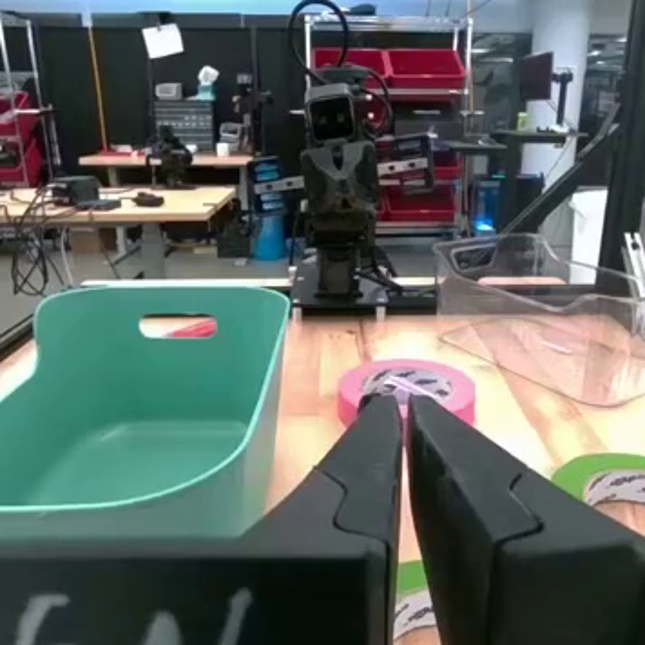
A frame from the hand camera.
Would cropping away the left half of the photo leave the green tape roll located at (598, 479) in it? Yes
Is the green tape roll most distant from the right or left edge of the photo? Left
